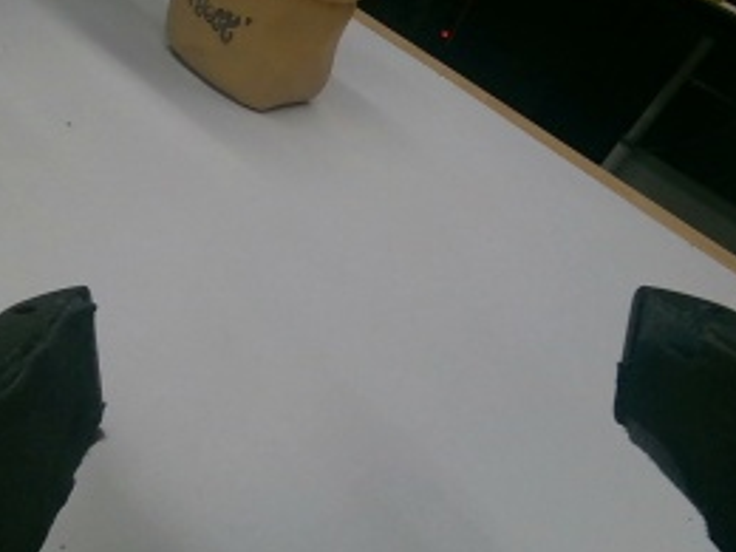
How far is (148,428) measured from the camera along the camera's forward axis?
0.144 meters

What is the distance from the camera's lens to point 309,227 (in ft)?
0.776

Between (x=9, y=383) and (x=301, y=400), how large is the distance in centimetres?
11.2

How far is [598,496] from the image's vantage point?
0.193 m

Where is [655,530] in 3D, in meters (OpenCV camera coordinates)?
(0.084, 0.076, 0.191)

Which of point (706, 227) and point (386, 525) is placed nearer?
point (386, 525)

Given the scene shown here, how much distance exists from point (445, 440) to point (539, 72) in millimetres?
1668

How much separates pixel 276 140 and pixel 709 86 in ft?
5.135

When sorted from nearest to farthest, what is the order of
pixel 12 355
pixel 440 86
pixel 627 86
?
pixel 12 355, pixel 440 86, pixel 627 86

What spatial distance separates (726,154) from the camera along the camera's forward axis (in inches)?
62.21

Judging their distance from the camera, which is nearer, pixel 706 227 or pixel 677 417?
pixel 677 417

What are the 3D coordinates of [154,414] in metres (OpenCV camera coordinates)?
(-0.053, 0.034, 0.148)

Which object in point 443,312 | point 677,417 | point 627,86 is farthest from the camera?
point 627,86

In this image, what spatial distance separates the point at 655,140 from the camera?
1.628m

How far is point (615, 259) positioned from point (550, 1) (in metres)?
1.520

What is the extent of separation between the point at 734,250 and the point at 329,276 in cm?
165.4

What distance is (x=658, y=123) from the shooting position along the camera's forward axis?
1606 mm

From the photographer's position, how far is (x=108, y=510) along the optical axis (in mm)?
126

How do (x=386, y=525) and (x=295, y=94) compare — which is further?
(x=295, y=94)

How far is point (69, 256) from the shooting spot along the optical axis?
0.174 meters

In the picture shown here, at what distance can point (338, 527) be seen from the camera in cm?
14.7

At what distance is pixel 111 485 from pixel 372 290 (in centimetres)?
11.7

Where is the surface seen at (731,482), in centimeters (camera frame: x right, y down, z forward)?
(4.4, 2.5, 7.9)
